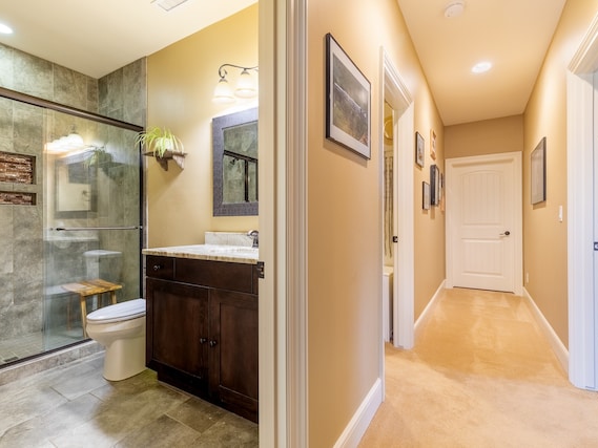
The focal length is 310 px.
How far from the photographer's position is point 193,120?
102 inches

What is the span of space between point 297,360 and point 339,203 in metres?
0.67

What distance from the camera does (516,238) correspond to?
461 cm

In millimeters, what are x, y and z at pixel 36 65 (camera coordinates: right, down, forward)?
(-2465, -1488, 2780)

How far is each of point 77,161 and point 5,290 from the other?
4.22 ft

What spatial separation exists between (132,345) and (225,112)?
6.06 feet

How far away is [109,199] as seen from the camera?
293cm

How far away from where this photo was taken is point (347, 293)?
1442 mm

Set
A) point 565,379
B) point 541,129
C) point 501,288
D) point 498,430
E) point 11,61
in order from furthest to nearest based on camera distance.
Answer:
1. point 501,288
2. point 541,129
3. point 11,61
4. point 565,379
5. point 498,430

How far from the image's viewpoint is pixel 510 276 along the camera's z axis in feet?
15.3

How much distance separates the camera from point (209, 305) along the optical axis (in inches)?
64.8

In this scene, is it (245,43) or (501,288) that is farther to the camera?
(501,288)

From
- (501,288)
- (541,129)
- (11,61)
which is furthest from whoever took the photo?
(501,288)

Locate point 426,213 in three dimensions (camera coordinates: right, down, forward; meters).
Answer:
(1.35, -0.11, 3.36)

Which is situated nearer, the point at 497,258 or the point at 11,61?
the point at 11,61

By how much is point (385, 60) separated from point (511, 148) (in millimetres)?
3667

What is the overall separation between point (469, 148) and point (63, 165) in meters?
5.30

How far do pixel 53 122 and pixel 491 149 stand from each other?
5.44 metres

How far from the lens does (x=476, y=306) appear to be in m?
3.93

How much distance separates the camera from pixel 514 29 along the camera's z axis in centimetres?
260

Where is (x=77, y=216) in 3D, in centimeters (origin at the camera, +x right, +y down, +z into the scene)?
(-211, -7, 283)

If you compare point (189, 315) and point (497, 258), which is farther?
point (497, 258)

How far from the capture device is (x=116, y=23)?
94.0 inches
